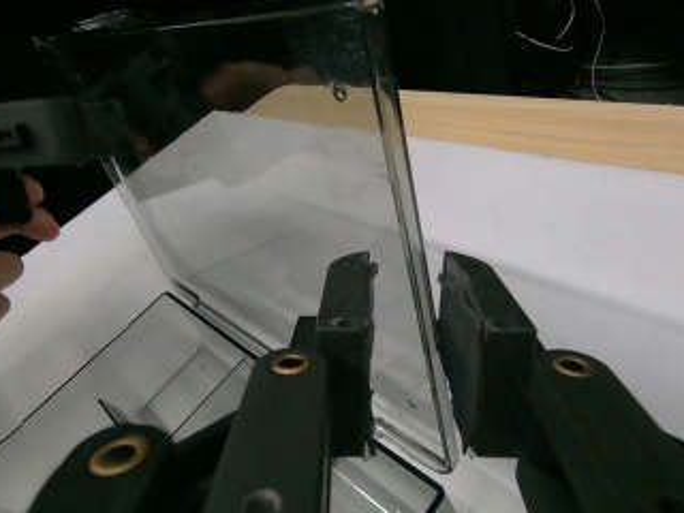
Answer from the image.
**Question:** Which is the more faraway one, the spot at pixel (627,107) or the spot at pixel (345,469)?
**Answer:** spot at pixel (627,107)

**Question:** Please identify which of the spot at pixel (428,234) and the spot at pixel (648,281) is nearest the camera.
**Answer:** spot at pixel (648,281)

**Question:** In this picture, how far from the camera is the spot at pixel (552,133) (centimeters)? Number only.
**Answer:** 33.4

